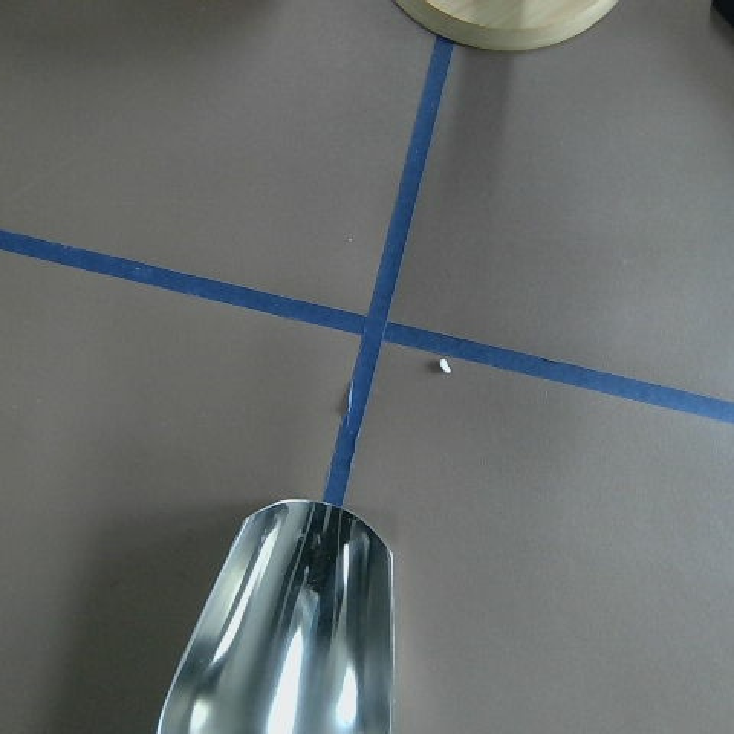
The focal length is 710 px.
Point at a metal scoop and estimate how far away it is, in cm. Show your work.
Pixel: (289, 650)
Edge pixels: (201, 617), (392, 617)
Size in the image = 392 - 201 = 191 px
Actual size: about 8.7 cm
Distance = focal length * actual size / size in the image = 710 * 8.7 / 191 = 32.3 cm
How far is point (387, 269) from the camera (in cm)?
35.5
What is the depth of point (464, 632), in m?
0.335
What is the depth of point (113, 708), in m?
0.330
